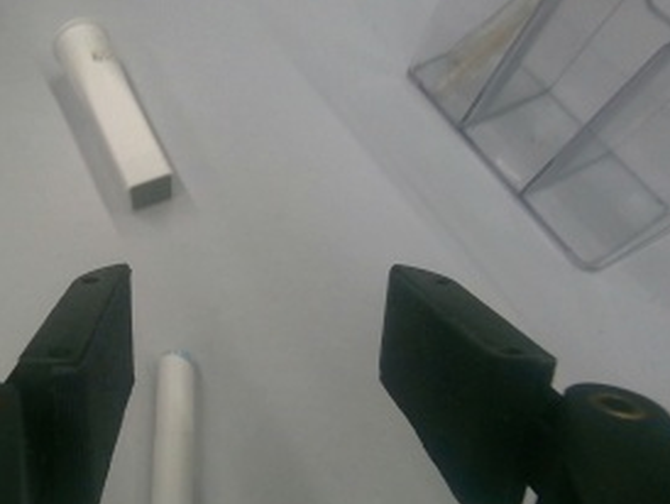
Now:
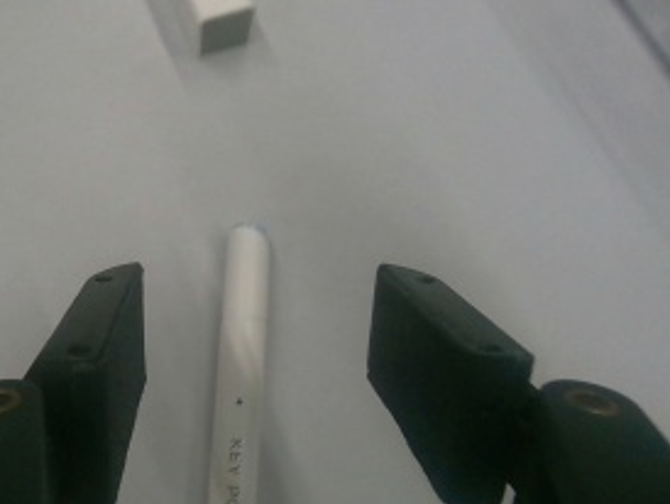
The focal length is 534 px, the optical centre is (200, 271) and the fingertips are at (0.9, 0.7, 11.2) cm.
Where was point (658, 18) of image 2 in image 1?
[502, 155]
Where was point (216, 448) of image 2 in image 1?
out of view
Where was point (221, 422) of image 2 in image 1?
out of view
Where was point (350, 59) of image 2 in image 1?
[259, 205]
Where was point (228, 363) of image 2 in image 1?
[161, 476]
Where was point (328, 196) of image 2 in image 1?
[245, 321]
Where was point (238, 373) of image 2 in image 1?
[170, 483]
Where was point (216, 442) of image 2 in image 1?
out of view
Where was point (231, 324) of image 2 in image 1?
[162, 439]
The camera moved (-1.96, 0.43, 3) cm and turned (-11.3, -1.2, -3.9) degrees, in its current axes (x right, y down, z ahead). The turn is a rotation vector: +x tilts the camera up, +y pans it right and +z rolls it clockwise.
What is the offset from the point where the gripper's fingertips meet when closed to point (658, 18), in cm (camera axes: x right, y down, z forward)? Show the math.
Match in image 1: (502, 155)
Lens distortion: small
With the camera's turn undone = (502, 155) rotated by (11.3, 1.2, 3.9) degrees = (548, 60)
Disparity in x = 548 - 658 = -110 px
Pixels from centre = 548 - 200 = 348 px
Depth = (focal length * move right - pixels from centre * move ahead) / disparity = (534 * (-1.96) - 348 * 3) / (-110) = (-1046.64 - 1044) / (-110) = -2090.64 / (-110) = 19.0 cm
Right of the camera ~ 16.5 cm
Down from the camera ~ -9.1 cm
From the fingertips = (right, down, depth) - fingertips = (16.5, -9.1, 19.0) - (0.9, 0.7, 11.2) = (15.6, -9.8, 7.8) cm
Between the fingers? no
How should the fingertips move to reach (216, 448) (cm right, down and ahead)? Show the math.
Match in image 1: out of view, so can't triangulate
Estimated depth ~ 14.1 cm
Right of the camera = (x - centre x) * depth / focal length = (216 - 200) * 14.1 / 534 = 0.4 cm
Down from the camera = (y - centre y) * depth / focal length = (448 - 271) * 14.1 / 534 = 4.7 cm
From the fingertips = (right, down, depth) - fingertips = (0.4, 4.7, 14.1) - (0.9, 0.7, 11.2) = (-0.5, 4.0, 2.9) cm
Between the fingers? no
